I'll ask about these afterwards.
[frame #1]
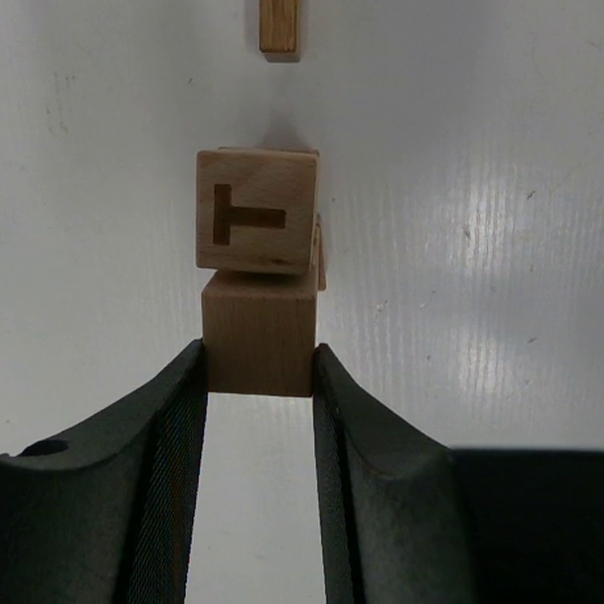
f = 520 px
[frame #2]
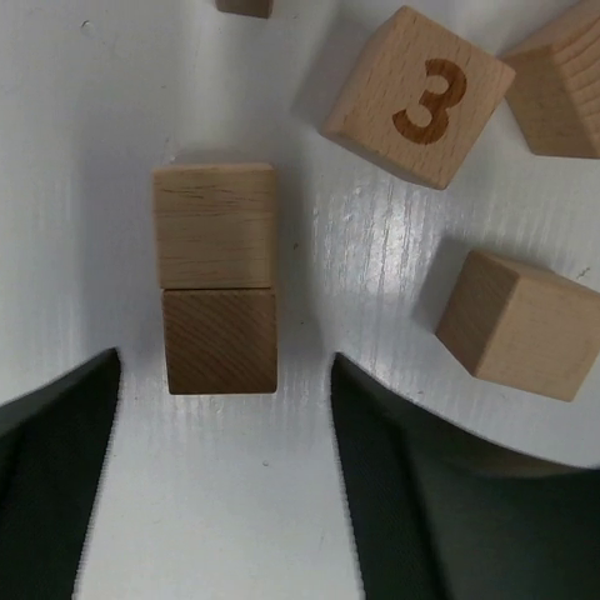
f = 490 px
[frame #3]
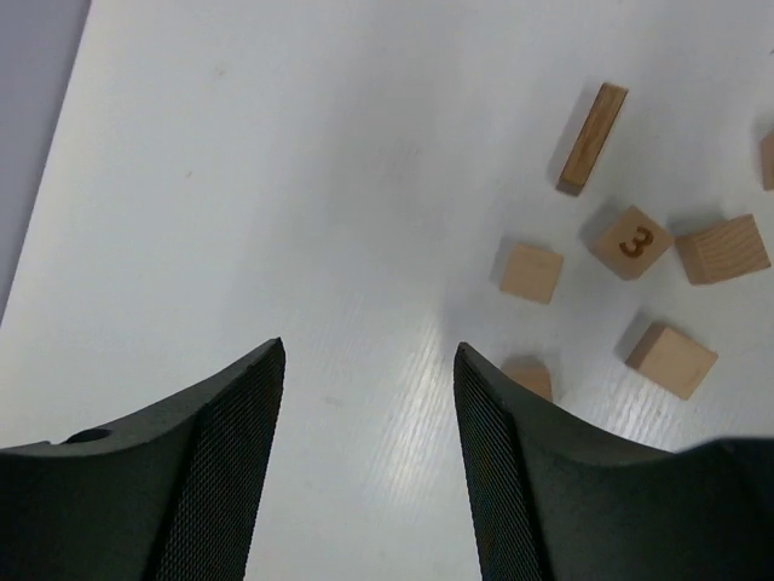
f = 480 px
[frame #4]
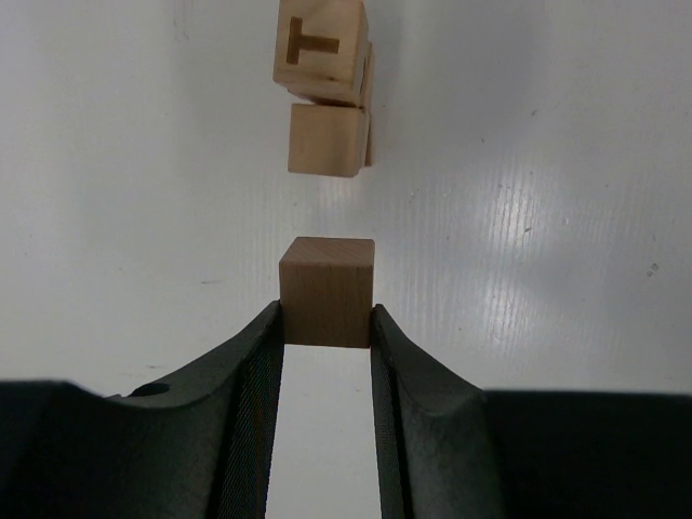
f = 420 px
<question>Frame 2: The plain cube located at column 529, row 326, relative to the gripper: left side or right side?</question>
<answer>Right.</answer>
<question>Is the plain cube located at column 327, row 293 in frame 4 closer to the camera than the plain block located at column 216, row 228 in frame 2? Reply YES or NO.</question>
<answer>NO.</answer>
